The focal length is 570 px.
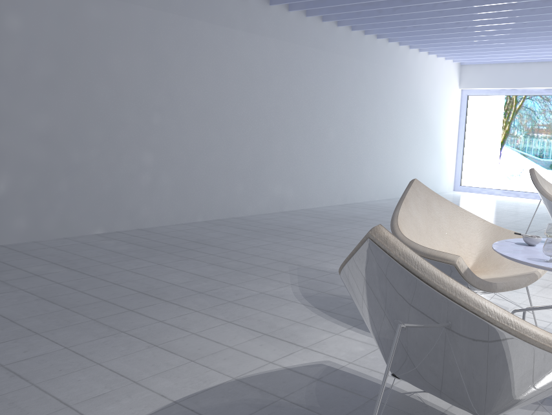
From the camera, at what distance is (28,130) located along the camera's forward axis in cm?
469

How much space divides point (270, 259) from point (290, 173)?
9.73ft

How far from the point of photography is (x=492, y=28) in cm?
741

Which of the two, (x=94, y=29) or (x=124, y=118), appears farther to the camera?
(x=124, y=118)

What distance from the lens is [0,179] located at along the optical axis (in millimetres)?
4572

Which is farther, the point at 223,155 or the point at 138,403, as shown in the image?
the point at 223,155

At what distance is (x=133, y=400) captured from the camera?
2106mm

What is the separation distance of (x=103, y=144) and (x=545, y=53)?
7.49 meters

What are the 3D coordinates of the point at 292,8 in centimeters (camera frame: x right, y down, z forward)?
(20, -240, 689)

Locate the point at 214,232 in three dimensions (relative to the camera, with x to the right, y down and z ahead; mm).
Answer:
(-591, 244, 5584)

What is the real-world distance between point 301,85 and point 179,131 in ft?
6.83

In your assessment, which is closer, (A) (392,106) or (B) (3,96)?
(B) (3,96)

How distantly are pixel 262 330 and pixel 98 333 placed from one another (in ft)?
2.59

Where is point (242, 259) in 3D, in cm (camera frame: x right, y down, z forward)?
(-26, 41, 445)

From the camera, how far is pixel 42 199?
191 inches

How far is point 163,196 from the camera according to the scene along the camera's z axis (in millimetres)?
5820

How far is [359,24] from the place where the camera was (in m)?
7.50

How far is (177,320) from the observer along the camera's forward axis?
9.84 ft

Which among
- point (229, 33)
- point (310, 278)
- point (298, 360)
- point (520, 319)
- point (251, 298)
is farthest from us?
point (229, 33)

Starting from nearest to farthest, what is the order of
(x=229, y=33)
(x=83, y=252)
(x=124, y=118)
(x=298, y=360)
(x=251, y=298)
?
(x=298, y=360) < (x=251, y=298) < (x=83, y=252) < (x=124, y=118) < (x=229, y=33)

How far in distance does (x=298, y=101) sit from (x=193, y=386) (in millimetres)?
5481

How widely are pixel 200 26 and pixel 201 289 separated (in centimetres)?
333

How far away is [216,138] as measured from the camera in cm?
628
